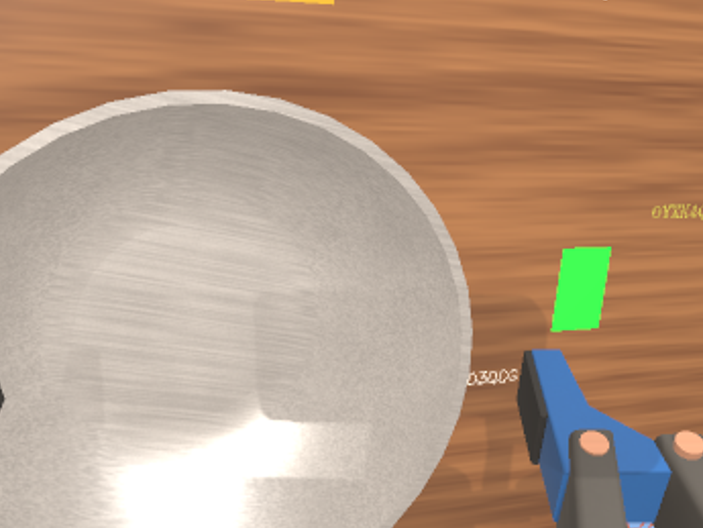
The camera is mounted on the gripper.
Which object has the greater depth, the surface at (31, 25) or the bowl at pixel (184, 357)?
The bowl at pixel (184, 357).

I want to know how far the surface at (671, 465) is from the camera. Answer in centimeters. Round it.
13 centimeters.

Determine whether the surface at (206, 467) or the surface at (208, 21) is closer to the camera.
The surface at (208, 21).

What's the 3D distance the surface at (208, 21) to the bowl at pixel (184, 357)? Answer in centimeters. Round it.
9 centimeters.

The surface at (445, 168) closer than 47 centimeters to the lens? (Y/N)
Y.

